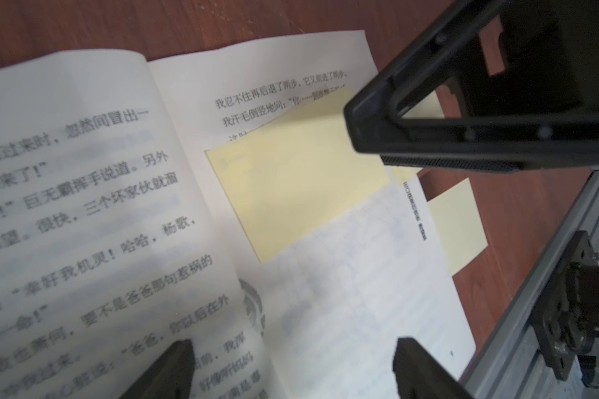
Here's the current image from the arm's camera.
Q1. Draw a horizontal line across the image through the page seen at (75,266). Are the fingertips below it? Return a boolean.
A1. True.

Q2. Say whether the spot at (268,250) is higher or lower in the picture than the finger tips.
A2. Higher.

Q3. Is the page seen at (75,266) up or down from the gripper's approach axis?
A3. Up.

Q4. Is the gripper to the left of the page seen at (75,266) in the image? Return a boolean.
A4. False

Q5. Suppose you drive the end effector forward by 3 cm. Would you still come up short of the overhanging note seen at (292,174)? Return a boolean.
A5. True

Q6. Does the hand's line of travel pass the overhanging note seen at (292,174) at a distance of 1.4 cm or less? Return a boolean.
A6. False

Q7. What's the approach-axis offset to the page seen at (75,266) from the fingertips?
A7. 1.1 cm.

